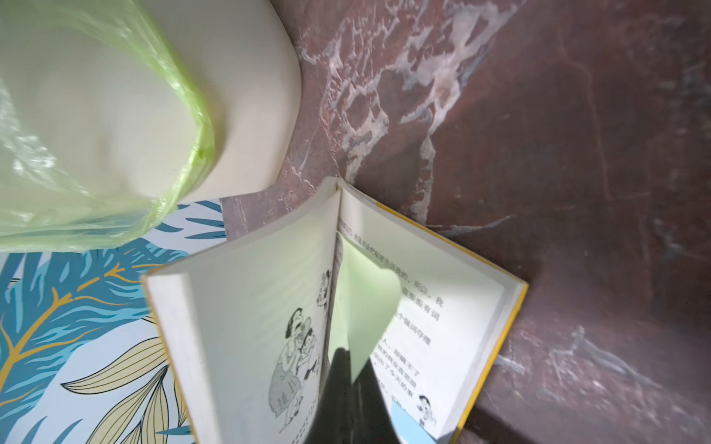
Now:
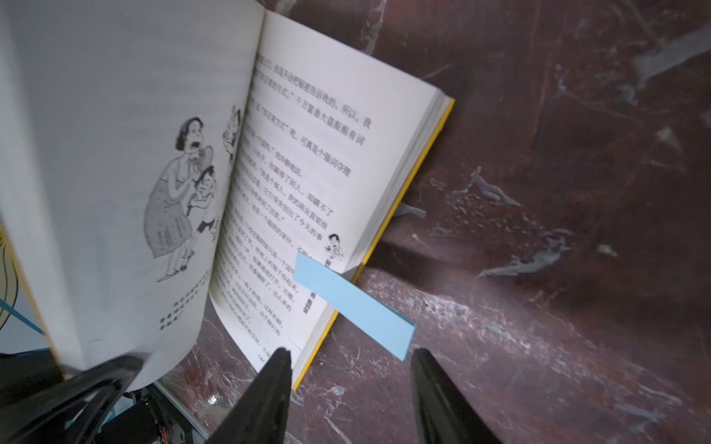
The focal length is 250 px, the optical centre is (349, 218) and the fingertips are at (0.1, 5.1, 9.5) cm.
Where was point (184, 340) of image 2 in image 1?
out of view
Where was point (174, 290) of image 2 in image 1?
[291, 433]
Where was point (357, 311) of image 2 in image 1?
out of view
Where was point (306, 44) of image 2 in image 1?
[377, 224]
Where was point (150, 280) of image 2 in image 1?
[274, 434]
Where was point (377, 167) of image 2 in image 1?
[457, 346]
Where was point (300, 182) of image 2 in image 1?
[386, 336]
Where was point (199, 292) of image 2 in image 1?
[309, 421]
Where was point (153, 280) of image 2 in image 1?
[277, 432]
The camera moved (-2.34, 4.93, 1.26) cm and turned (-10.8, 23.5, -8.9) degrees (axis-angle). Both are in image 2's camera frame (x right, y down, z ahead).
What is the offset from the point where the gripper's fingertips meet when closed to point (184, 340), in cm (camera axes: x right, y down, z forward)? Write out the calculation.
Same point in image 1: out of view, so can't triangulate
Depth by eye ≈ 17.4 cm
Right of the camera ≈ -11.5 cm
Down from the camera ≈ 8.0 cm
Offset = (right, down, depth) - fingertips = (-11.5, 8.0, 17.4) - (0.1, 5.1, 9.5) = (-11.6, 2.9, 7.9) cm
Between the fingers? no
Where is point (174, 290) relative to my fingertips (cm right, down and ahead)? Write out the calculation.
Same point in image 1: (291, 433)
Lens distortion: small, but non-square pixels can throw off triangulation
Depth by eye ≈ 14.1 cm
Right of the camera ≈ -9.9 cm
Down from the camera ≈ 3.8 cm
Offset = (right, down, depth) - fingertips = (-9.9, 3.8, 14.1) - (0.1, 5.1, 9.5) = (-10.0, -1.3, 4.6) cm
Between the fingers? no
